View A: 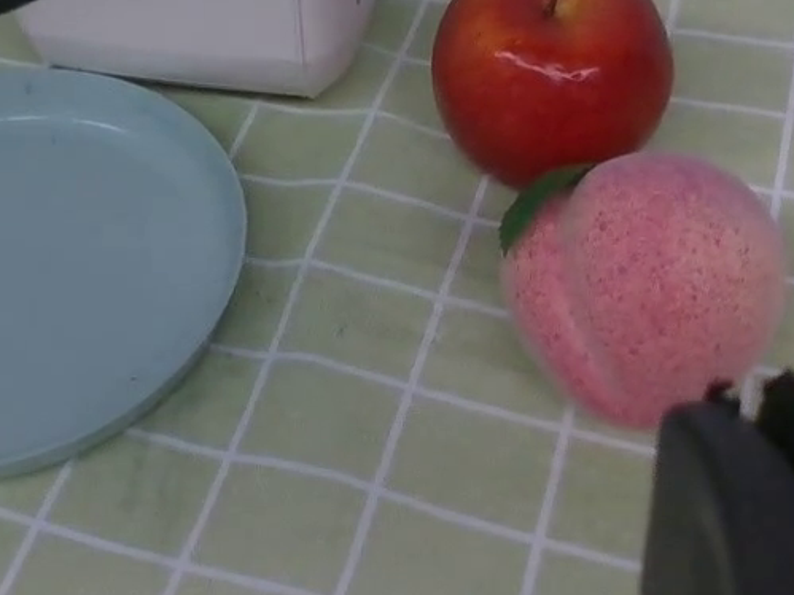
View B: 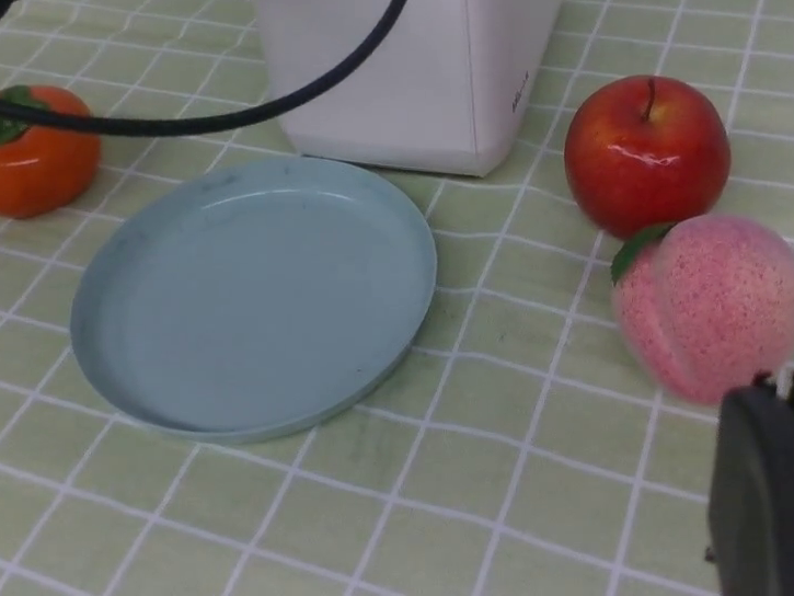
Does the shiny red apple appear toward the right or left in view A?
Right.
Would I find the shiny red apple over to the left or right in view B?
Right.
